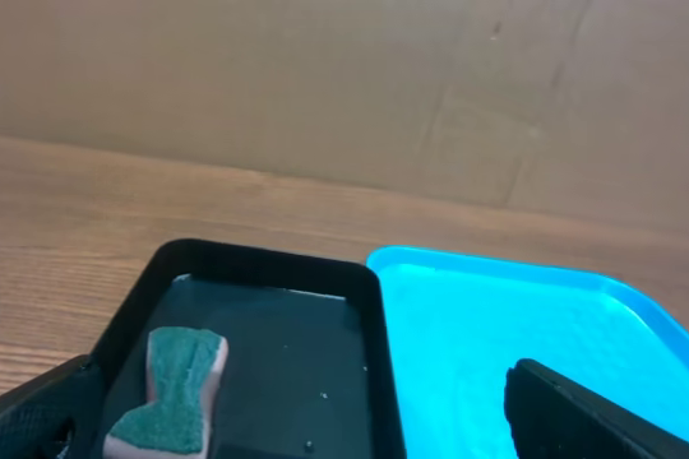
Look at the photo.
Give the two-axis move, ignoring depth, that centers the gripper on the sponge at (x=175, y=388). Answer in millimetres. left by 79 / down by 125
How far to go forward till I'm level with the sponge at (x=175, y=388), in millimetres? 113
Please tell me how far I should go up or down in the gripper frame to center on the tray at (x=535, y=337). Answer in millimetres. down by 179
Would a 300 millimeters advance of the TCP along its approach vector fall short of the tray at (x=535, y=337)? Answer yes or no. no
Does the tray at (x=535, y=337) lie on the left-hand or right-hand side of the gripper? right
